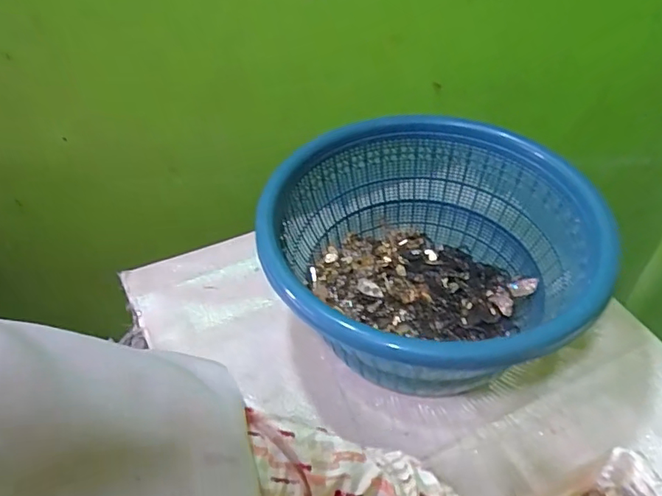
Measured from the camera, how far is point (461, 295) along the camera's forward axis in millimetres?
669

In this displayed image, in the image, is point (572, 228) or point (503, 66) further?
point (503, 66)

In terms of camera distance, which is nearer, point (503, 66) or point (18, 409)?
point (18, 409)

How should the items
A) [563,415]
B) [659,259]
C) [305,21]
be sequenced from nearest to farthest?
[563,415]
[305,21]
[659,259]

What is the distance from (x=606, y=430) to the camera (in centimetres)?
60.5

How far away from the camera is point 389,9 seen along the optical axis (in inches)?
42.37

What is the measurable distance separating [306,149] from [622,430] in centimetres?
50.0

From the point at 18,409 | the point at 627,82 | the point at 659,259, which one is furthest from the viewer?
the point at 659,259

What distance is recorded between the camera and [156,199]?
1246mm

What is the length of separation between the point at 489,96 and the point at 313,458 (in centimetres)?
109.9

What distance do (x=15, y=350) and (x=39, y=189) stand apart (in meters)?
1.135

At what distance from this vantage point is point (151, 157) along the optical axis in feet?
3.909

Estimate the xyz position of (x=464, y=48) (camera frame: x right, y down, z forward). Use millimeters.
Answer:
(293, -441, 1154)

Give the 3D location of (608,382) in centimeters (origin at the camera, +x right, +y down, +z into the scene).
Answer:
(34.3, 16.5, 65.3)

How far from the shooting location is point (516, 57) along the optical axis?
1.151 metres

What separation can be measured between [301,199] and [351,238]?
12.5cm

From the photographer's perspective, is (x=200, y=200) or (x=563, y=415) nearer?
(x=563, y=415)

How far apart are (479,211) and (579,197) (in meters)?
0.168

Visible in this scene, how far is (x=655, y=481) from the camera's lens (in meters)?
0.492

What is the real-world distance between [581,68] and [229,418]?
1.152 m

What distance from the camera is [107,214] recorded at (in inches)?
49.07

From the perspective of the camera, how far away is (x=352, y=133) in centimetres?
71.0

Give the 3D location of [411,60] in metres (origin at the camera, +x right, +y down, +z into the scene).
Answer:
(0.181, -0.420, 1.175)
